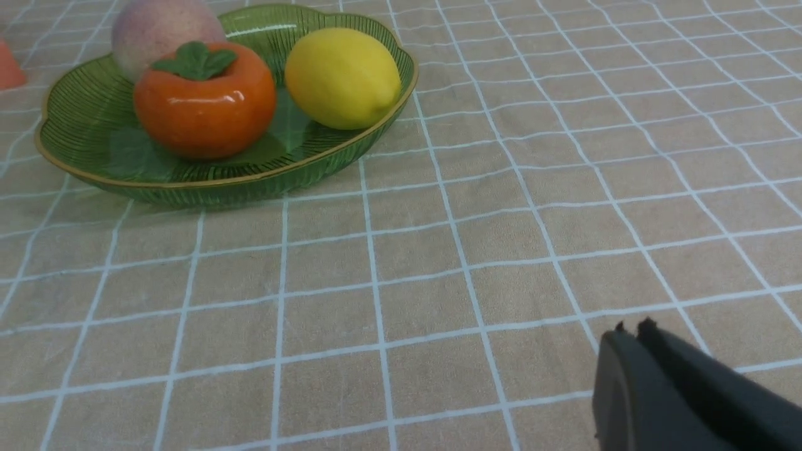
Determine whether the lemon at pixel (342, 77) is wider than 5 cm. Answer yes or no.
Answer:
yes
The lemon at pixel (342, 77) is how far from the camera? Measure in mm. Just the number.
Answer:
352
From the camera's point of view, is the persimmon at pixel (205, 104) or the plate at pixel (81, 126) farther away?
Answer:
plate
